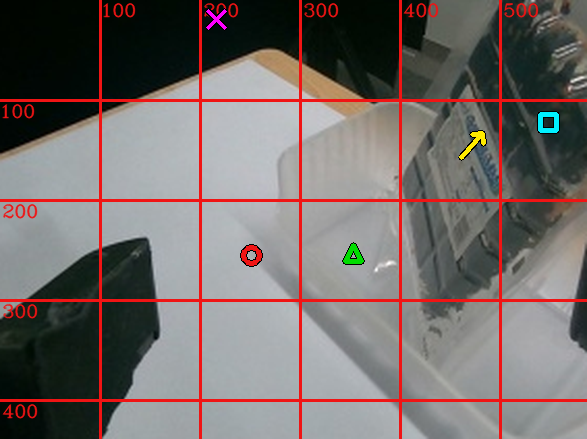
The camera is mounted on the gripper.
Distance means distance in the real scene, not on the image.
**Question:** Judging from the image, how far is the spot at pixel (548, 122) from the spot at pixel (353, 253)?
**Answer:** approximately 198 mm

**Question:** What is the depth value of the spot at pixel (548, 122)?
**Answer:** approximately 196 mm

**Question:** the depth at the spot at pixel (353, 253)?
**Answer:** approximately 369 mm

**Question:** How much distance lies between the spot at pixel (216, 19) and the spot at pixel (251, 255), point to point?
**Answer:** approximately 1200 mm

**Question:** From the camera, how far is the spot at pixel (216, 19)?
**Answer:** approximately 1377 mm

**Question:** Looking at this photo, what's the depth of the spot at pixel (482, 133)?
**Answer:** approximately 251 mm

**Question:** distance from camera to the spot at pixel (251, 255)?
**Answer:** approximately 373 mm

